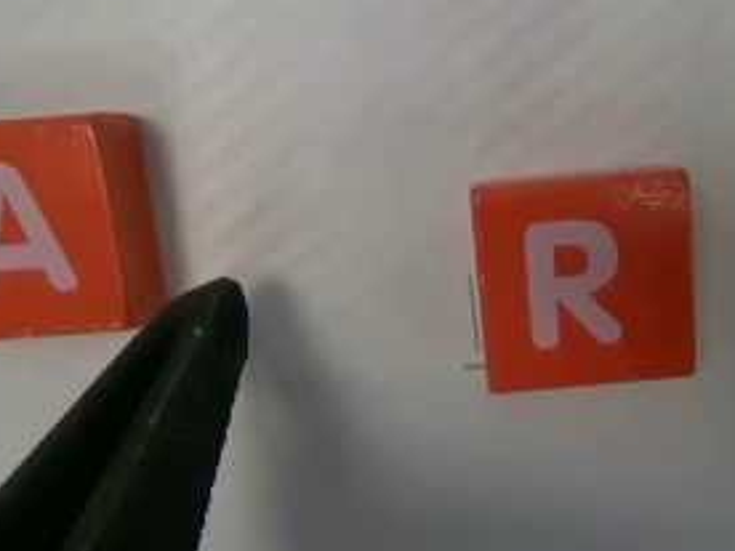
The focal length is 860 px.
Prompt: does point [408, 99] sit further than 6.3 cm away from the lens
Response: Yes

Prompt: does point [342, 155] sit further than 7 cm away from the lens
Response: Yes

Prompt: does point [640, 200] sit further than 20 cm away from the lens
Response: No

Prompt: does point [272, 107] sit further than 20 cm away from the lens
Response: No

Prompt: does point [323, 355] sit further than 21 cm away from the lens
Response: No

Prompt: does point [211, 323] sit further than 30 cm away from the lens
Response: No

